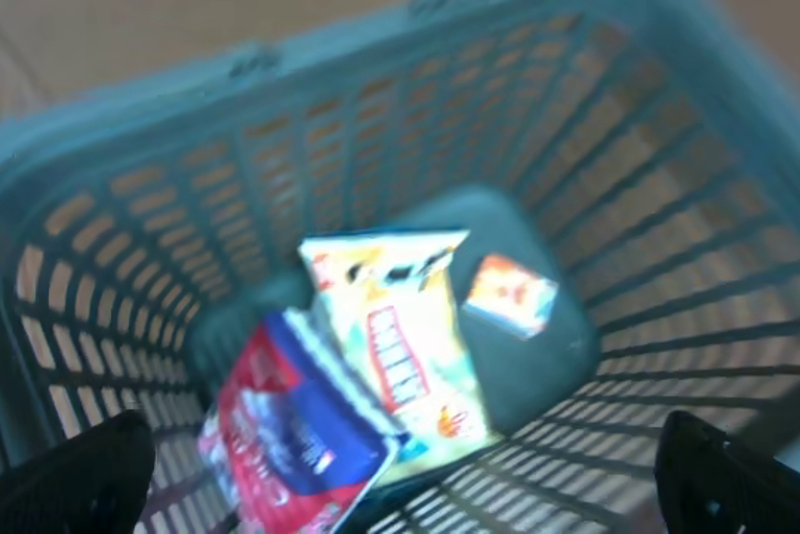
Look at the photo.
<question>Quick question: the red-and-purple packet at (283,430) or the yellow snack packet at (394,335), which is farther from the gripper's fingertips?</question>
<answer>the yellow snack packet</answer>
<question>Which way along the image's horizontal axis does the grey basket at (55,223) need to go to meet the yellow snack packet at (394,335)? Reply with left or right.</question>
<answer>right</answer>
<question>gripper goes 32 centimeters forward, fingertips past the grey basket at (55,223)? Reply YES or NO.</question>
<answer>YES</answer>
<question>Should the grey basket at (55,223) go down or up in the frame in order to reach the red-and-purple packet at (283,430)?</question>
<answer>down</answer>
